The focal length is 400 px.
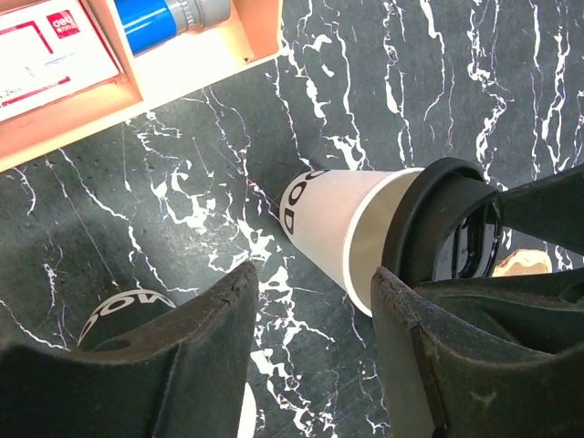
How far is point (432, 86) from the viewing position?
1.110 feet

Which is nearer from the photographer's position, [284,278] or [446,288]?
[446,288]

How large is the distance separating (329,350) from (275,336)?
0.199ft

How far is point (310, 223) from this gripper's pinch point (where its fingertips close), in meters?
0.094

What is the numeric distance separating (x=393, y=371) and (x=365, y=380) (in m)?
0.311

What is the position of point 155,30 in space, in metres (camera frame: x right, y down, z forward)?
(-0.072, -0.100, 0.214)

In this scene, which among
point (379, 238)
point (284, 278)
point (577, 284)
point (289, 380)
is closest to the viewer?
point (577, 284)

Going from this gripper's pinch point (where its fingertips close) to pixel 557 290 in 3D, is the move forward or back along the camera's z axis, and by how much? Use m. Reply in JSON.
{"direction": "back", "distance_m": 0.036}

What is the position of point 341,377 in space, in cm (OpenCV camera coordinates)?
(4.7, 14.9, 36.7)

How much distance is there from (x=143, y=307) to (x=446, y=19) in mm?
327

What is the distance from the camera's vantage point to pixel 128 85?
0.208 metres

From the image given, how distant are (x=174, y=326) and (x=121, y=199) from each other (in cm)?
18.5

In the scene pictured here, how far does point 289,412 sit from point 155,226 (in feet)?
0.679

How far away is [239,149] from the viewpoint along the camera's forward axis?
27.6 cm

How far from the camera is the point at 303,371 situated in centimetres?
34.5

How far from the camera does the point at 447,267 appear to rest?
0.175 m

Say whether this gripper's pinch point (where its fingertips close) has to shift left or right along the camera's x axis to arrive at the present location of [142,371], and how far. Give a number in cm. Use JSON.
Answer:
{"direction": "left", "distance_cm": 2.8}

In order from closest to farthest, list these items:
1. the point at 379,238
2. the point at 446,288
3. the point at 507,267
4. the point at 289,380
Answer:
the point at 446,288
the point at 379,238
the point at 289,380
the point at 507,267

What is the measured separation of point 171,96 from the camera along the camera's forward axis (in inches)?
8.27

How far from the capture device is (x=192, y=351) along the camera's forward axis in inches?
2.92

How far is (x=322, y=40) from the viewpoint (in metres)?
0.285

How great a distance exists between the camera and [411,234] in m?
0.173

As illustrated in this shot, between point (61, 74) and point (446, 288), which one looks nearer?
point (446, 288)

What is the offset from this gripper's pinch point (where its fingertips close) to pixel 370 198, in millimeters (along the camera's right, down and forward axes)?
(32, -30, 50)

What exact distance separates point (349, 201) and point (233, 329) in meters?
0.121

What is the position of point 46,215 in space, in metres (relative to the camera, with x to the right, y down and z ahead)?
(-0.140, -0.002, 0.235)
